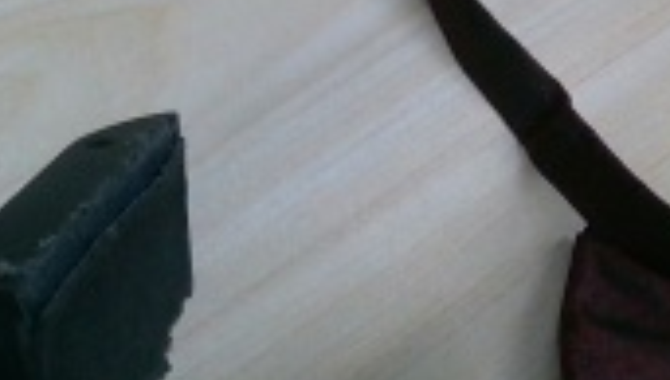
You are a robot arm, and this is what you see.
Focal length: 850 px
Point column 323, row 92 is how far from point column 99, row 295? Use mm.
107 mm

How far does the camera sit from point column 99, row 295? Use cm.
7.8 cm

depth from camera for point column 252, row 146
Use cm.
17.3 cm

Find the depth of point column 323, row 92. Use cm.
17.9 cm

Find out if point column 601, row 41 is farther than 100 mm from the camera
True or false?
true

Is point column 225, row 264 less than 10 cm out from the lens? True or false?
false

